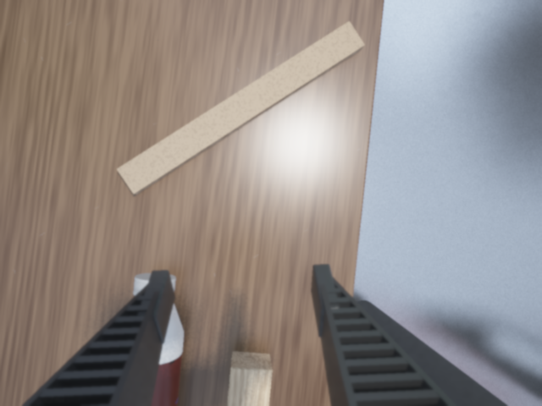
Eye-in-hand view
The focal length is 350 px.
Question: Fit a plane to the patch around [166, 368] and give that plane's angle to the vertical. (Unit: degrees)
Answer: 45

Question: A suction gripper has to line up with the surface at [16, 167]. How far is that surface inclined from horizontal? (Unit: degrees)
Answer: 0

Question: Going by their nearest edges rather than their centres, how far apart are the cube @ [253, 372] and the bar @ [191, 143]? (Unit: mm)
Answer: 155

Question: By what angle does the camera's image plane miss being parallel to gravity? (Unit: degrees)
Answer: 86

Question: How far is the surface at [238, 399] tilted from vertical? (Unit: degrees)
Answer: 90

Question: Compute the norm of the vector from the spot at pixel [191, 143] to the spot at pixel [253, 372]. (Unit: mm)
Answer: 187

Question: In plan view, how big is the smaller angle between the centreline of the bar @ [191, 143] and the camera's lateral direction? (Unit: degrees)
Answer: 34

